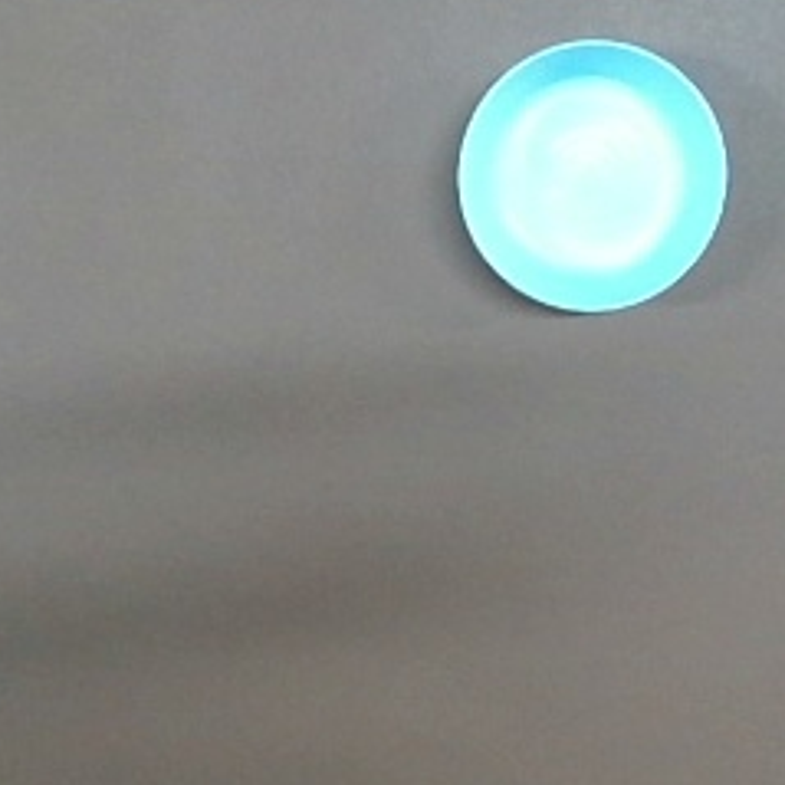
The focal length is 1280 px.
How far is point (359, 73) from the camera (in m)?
0.602
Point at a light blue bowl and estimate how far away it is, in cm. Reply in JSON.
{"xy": [592, 159], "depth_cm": 60.5}
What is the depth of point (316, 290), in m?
0.624
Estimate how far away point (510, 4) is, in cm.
59.3
